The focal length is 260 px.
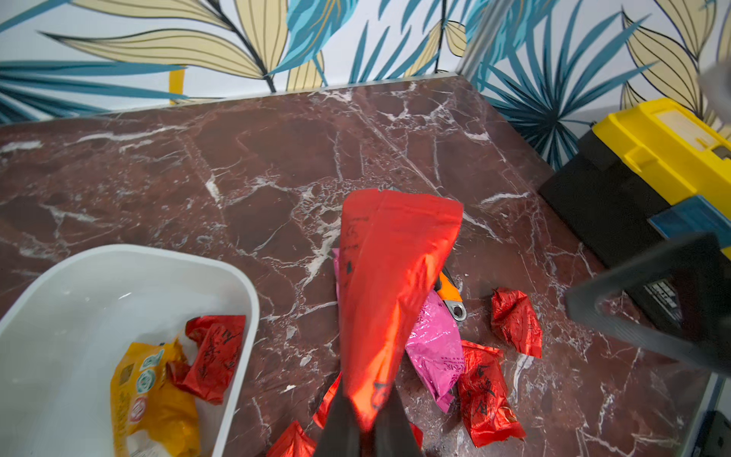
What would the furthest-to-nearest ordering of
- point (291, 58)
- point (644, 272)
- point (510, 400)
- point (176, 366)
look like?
point (291, 58) → point (510, 400) → point (176, 366) → point (644, 272)

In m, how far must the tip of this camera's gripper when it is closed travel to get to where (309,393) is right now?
0.198

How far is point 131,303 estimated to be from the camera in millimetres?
250

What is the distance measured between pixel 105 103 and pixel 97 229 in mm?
205

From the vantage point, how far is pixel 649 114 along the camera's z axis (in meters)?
0.364

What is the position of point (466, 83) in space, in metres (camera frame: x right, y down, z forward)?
(0.265, -0.349, 0.661)

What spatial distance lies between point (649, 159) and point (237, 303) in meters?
0.558

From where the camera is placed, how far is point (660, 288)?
0.391m

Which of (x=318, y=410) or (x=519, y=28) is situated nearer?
(x=318, y=410)

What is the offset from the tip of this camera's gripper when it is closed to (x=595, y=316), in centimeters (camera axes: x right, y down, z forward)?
(11.9, -0.8, 3.7)

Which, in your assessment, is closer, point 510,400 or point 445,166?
point 510,400

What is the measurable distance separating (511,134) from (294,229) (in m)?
0.544

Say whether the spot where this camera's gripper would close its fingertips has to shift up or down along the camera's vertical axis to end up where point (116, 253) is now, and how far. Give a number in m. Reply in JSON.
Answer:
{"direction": "up", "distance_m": 0.030}

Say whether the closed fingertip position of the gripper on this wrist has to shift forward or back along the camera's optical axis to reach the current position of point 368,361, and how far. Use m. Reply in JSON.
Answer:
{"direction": "back", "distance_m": 0.025}

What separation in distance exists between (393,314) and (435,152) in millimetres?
461

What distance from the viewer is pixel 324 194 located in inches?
14.86

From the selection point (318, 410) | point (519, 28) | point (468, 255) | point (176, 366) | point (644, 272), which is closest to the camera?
point (644, 272)

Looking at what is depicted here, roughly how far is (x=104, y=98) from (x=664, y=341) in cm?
61.0

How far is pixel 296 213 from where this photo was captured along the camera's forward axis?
1.146ft

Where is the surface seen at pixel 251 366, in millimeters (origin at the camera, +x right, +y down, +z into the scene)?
(-112, 128, 253)

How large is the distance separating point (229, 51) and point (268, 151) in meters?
0.165

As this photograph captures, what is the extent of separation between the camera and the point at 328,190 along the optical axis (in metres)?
0.382

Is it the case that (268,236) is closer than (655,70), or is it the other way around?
(268,236)

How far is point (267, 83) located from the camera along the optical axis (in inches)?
18.50

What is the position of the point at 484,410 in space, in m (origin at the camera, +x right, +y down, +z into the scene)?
(0.119, 0.170, 0.254)

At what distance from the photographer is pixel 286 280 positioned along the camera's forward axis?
0.992 ft

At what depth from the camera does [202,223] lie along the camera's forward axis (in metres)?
0.310
